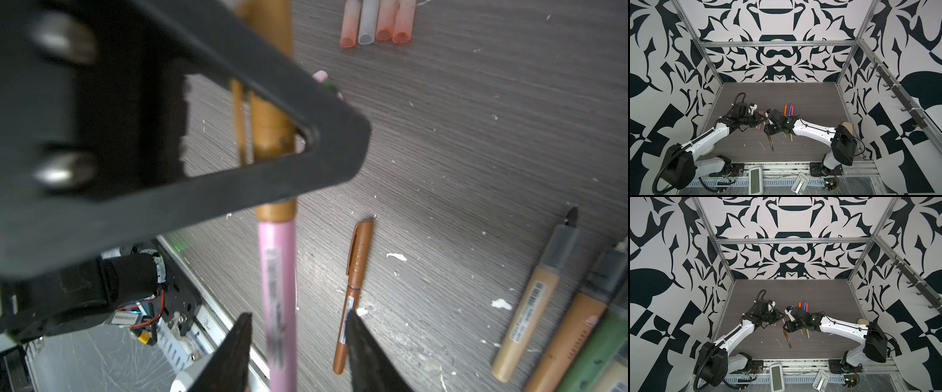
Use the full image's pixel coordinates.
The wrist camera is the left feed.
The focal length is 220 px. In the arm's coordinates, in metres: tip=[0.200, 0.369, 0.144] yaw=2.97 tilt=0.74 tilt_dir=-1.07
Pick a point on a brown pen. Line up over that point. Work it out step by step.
Brown pen: pixel (353, 295)
Going straight down, the gripper lands at: (298, 323)
Gap right in the image ≈ -0.009 m, after correcting for the viewing angle (in raw pixels, the point is right of the landing spot)
Gap up in the image ≈ -0.023 m, after correcting for the viewing angle (in raw pixels, the point is above the landing spot)
Image right, in the arm's axes = (cos(yaw), sin(yaw)) = (cos(2.97), sin(2.97)) = (-0.985, 0.171)
Image up, in the arm's axes = (-sin(yaw), cos(yaw)) = (-0.171, -0.985)
Move = gap right × image right + gap up × image up = -0.009 × (-0.985, 0.171) + (-0.023) × (-0.171, -0.985) = (0.013, 0.021) m
New position = tip + move = (0.200, 0.369) + (0.013, 0.021) = (0.213, 0.390) m
Distance to move = √(0.013² + 0.021²) = 0.025 m
Lined up to begin with (within 0.02 m)? 0.025 ≥ 0.02, so no
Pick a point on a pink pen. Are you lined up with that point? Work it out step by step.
Pink pen: pixel (277, 271)
Going straight down, the gripper lands at: (298, 323)
Gap right in the image ≈ 0.010 m, after correcting for the viewing angle (in raw pixels, the point is left of the landing spot)
Gap up in the image ≈ 0.027 m
Image right, in the arm's axes = (cos(yaw), sin(yaw)) = (cos(2.97), sin(2.97)) = (-0.985, 0.171)
Image up, in the arm's axes = (-sin(yaw), cos(yaw)) = (-0.171, -0.985)
Move = gap right × image right + gap up × image up = 0.010 × (-0.985, 0.171) + 0.027 × (-0.171, -0.985) = (-0.014, -0.025) m
New position = tip + move = (0.200, 0.369) + (-0.014, -0.025) = (0.186, 0.344) m
Distance to move = √((-0.014)² + (-0.025)²) = 0.029 m
Lined up (within 0.02 m)? 0.029 ≥ 0.02, so no
